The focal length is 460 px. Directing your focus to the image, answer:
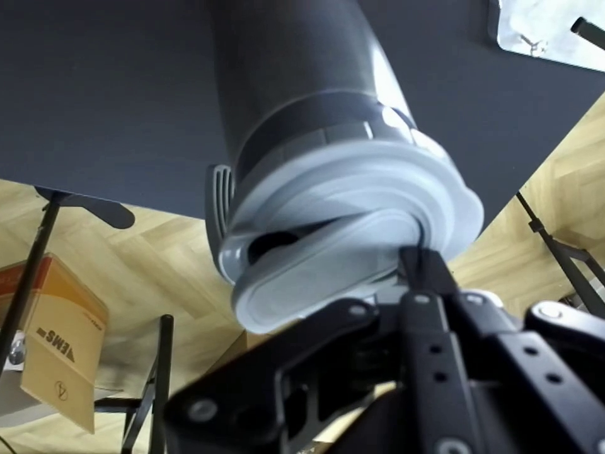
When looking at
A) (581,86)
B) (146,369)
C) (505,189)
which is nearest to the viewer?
(581,86)

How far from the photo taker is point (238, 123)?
0.183 m

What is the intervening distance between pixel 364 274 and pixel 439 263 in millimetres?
27

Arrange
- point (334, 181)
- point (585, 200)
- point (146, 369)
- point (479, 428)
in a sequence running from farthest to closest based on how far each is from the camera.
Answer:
1. point (146, 369)
2. point (585, 200)
3. point (334, 181)
4. point (479, 428)

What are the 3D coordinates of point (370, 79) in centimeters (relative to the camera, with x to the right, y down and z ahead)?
(2.6, -5.7, 17.6)

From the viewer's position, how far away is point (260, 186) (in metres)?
0.144

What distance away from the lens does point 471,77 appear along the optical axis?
38.4 centimetres

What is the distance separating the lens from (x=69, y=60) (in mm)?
334

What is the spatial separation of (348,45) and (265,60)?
35 millimetres

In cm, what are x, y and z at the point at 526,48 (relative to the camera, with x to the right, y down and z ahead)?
(17.7, -14.1, 35.3)

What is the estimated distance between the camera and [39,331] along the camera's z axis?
50.29 inches

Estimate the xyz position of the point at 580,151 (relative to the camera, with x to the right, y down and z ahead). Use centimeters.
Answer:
(90.7, -24.6, 144.3)

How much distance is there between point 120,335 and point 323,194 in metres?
1.776

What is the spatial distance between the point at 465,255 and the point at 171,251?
1.048m

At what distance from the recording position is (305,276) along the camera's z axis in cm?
15.5

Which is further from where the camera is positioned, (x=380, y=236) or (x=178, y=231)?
(x=178, y=231)

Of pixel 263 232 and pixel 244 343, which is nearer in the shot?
pixel 263 232

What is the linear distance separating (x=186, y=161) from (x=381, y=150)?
0.953 feet

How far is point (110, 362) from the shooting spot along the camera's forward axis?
72.39 inches

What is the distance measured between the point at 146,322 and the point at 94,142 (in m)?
1.451

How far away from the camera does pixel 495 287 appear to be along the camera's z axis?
1877mm

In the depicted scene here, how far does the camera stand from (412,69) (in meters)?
0.373

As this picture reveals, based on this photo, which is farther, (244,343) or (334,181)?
(244,343)
